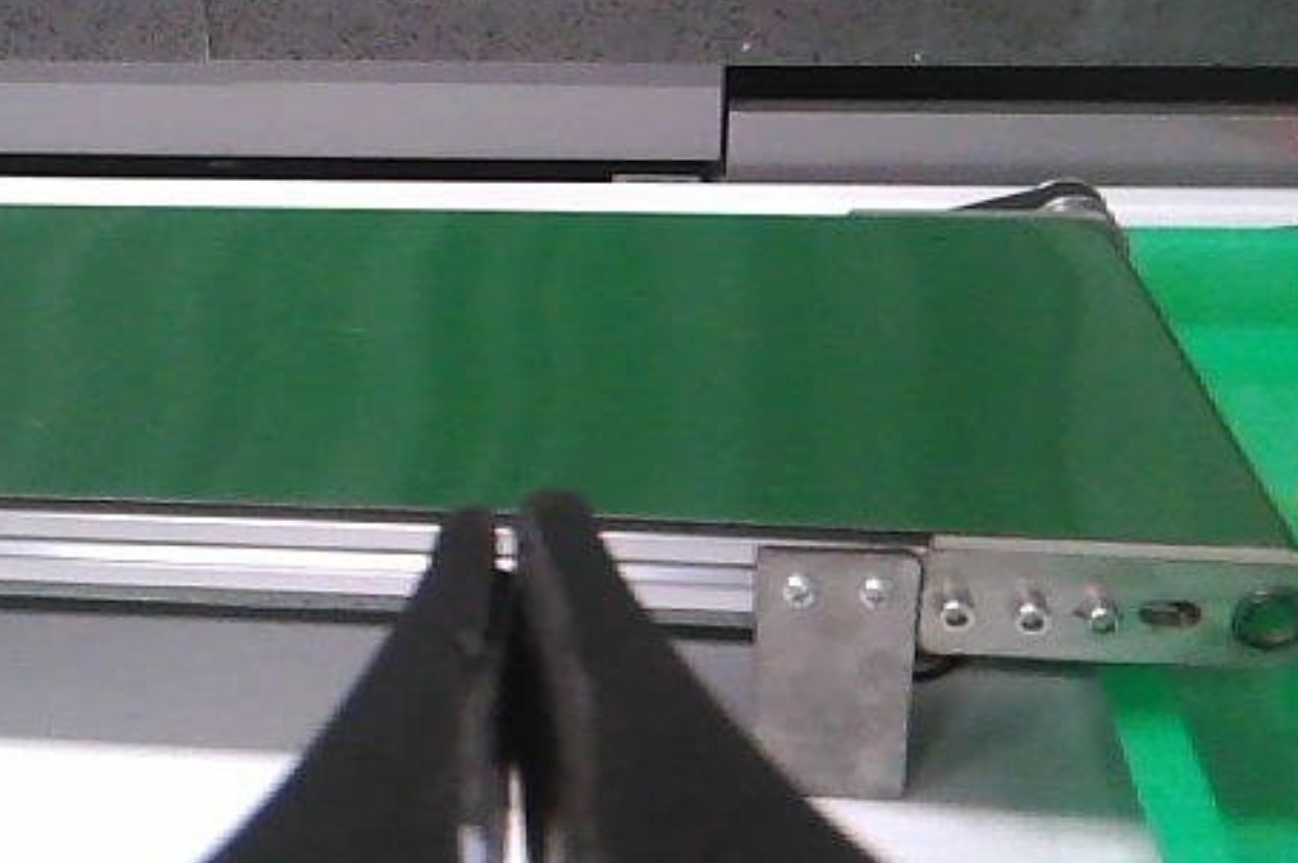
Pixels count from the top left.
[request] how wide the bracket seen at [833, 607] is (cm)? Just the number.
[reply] 3.2
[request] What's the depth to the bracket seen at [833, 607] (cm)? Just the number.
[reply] 29.2
